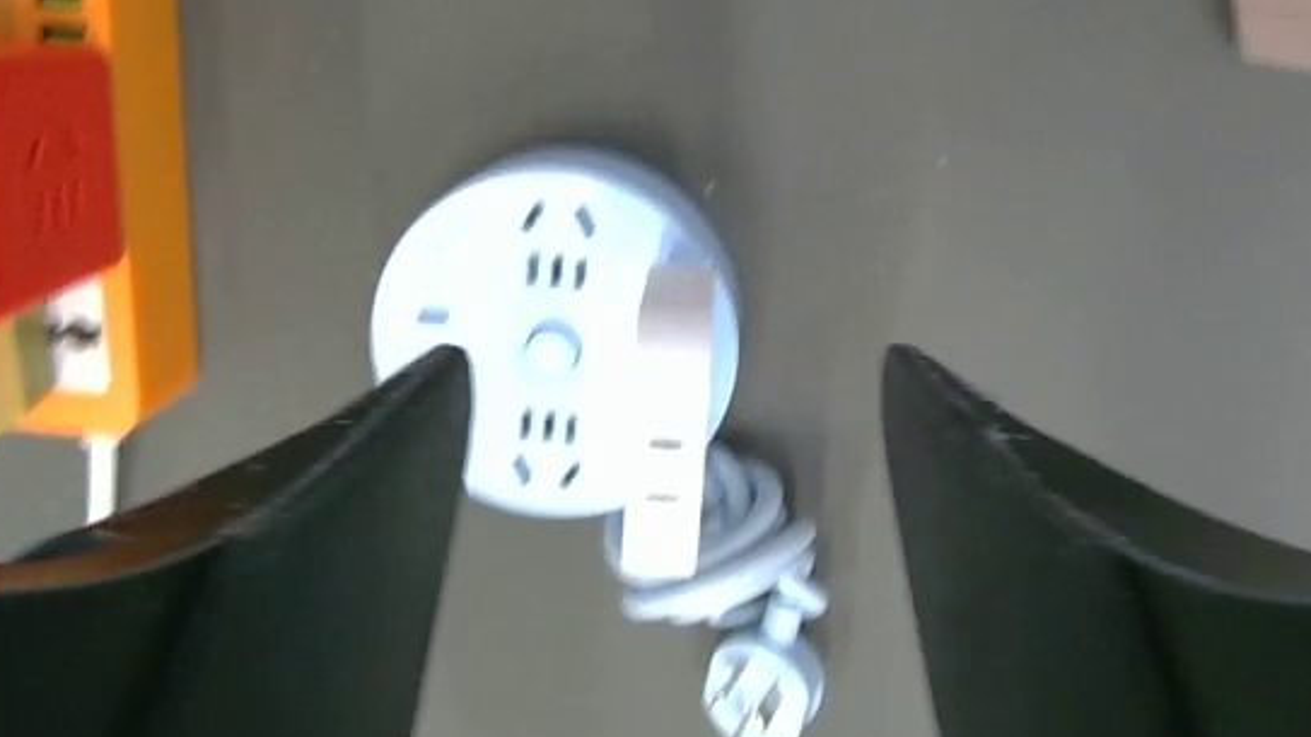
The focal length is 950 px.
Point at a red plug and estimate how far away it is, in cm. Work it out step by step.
Location: (20, 131)
Edge pixels: (25, 47), (25, 308)
Size in the image = 308 − 47 = 261 px
Physical size ≈ 5.8 cm
Depth = focal length × physical size ÷ size in the image = 950 × 5.8 ÷ 261 = 21.1 cm
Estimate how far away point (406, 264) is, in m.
0.252
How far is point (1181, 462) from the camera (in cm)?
29.4
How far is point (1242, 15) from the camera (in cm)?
24.7
